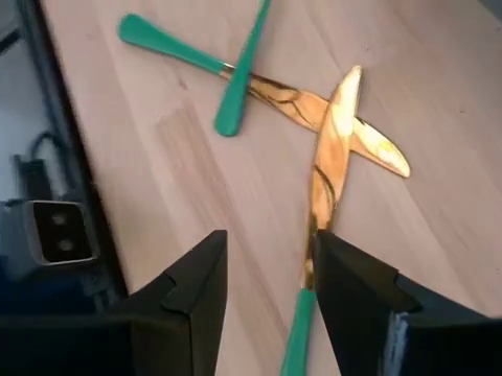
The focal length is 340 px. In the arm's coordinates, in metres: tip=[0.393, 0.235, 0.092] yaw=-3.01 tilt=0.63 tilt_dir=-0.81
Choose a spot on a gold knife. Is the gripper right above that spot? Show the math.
Gold knife: pixel (326, 172)
Where the gripper would land: (325, 240)
Offset right in the image ≈ 0.002 m
Offset up in the image ≈ 0.039 m
Image right, in the arm's axes = (cos(yaw), sin(yaw)) = (cos(-3.01), sin(-3.01)) = (-0.991, -0.131)
Image up, in the arm's axes = (-sin(yaw), cos(yaw)) = (0.131, -0.991)
Move = offset right × image right + offset up × image up = 0.002 × (-0.991, -0.131) + 0.039 × (0.131, -0.991) = (0.003, -0.039) m
Goal = tip + move = (0.393, 0.235) + (0.003, -0.039) = (0.396, 0.196) m
Length of the move = √(0.003² + (-0.039)²) = 0.039 m
Lined up (within 0.02 m)? 0.039 ≥ 0.02, so no
